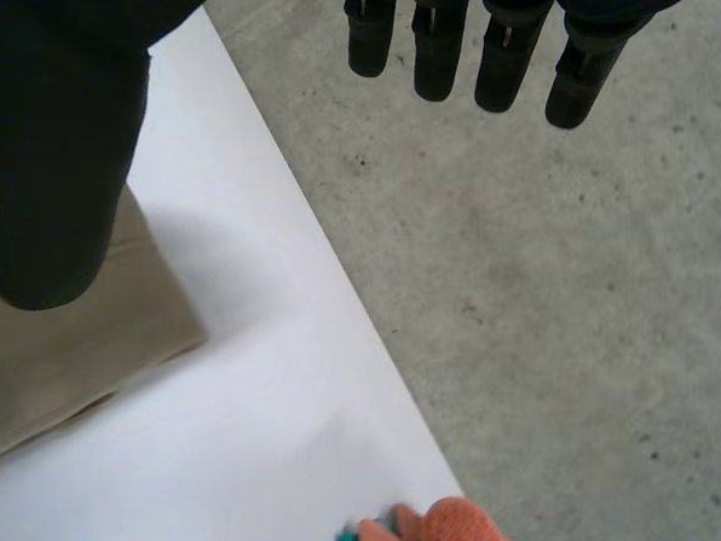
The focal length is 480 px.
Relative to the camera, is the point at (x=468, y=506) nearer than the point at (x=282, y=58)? yes
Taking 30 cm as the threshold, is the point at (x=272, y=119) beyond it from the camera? yes
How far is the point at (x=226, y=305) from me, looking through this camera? ~27.5 cm
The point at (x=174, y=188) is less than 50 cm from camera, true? yes
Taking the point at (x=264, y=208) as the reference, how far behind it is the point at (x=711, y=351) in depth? ~8.8 cm
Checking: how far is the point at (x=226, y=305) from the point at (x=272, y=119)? ~33.8 cm
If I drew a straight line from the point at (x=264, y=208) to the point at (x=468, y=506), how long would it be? ~27.2 cm
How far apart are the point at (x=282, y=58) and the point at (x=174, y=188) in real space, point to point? ~31.9 cm
